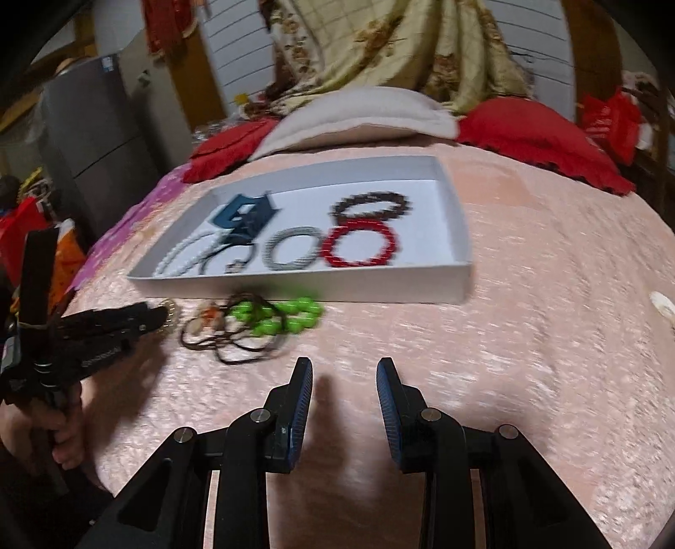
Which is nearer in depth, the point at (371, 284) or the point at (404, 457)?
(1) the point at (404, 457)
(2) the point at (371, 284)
1
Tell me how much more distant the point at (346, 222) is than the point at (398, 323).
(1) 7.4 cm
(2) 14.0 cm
1
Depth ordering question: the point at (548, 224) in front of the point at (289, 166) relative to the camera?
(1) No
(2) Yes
2
